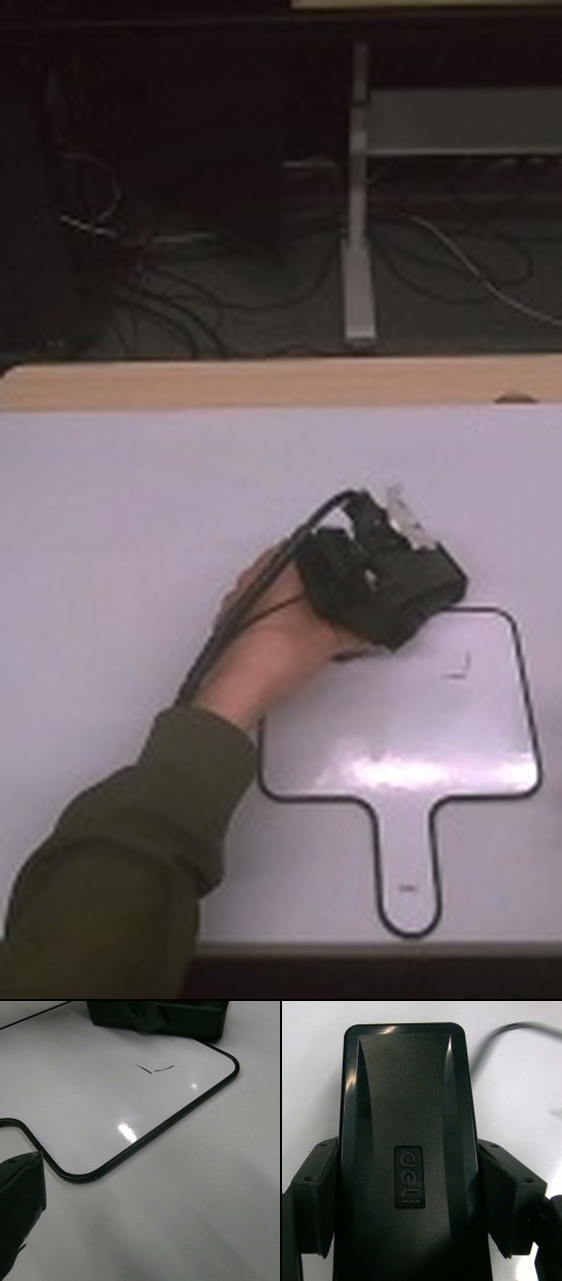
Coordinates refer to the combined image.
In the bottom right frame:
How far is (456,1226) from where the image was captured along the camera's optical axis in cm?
7.7

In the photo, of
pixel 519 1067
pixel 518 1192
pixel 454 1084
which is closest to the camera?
pixel 518 1192

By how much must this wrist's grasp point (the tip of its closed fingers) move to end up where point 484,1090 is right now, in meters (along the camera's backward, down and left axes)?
(-0.020, -0.033, -0.039)

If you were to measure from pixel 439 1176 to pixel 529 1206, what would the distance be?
0.025 metres

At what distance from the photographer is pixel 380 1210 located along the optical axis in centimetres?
7.5

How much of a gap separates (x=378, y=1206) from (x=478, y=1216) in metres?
0.030

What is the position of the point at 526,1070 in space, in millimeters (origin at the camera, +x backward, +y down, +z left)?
(-138, -36, -52)

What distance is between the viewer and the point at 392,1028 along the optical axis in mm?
93

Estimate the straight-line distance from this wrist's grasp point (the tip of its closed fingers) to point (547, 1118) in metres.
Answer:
0.071

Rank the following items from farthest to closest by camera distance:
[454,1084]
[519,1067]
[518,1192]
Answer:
1. [519,1067]
2. [454,1084]
3. [518,1192]

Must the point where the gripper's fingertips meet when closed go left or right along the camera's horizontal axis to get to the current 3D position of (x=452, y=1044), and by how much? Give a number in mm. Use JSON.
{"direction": "right", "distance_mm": 19}

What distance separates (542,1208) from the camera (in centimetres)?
7.0

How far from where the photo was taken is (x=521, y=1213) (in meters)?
0.070

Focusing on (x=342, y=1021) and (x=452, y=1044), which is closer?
(x=452, y=1044)

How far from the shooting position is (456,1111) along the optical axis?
0.286 feet

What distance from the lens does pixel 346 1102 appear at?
8.4 centimetres

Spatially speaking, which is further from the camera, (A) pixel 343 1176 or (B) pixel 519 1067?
(B) pixel 519 1067

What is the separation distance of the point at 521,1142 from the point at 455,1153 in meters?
0.056

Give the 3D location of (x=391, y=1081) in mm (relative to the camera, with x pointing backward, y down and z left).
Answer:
(-87, -20, 11)

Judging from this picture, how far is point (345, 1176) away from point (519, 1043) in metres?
0.117

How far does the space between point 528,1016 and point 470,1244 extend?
5.24 inches

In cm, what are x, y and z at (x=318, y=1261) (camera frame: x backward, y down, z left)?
(-10.5, 5.3, 4.5)

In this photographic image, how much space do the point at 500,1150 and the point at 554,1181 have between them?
4.8 cm

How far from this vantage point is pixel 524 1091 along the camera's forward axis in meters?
0.134

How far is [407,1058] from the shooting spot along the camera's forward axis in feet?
0.296

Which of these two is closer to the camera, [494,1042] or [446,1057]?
[446,1057]

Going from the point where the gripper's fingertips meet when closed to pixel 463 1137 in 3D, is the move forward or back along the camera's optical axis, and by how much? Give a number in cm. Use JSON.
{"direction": "back", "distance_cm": 2.9}
